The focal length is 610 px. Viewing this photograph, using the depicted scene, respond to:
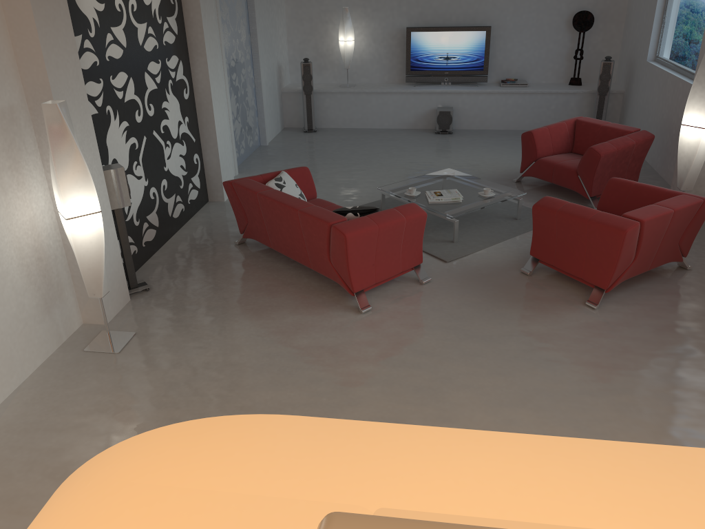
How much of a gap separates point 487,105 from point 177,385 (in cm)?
757

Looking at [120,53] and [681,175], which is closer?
[120,53]

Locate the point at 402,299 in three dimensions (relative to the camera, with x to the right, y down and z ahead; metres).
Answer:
(0.41, 0.29, 5.06)

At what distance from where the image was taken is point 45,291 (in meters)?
4.36

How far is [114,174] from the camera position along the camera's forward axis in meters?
4.80

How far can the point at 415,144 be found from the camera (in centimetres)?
937

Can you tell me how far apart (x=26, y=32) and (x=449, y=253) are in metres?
3.81

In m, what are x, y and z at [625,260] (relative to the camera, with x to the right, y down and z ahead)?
(2.12, -0.03, 4.73)

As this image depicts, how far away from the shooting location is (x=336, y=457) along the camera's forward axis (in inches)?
41.2

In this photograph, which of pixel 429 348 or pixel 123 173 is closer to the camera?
pixel 429 348

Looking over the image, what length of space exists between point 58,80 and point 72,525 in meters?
3.79

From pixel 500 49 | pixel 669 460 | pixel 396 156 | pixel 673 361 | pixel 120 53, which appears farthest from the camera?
pixel 500 49

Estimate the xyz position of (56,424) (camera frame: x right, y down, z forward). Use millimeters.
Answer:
(-1828, 987, 3766)

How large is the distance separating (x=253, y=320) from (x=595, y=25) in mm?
8001

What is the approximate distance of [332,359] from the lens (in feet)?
14.1

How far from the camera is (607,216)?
470cm

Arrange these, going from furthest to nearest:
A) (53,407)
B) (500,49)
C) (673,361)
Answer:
(500,49) > (673,361) > (53,407)

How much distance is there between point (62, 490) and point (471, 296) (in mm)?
4149

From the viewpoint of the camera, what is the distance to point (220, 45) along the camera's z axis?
749cm

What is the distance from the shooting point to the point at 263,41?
362 inches

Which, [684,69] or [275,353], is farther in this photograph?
[684,69]

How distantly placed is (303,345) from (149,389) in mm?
1105

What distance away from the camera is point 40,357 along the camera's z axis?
14.3 feet
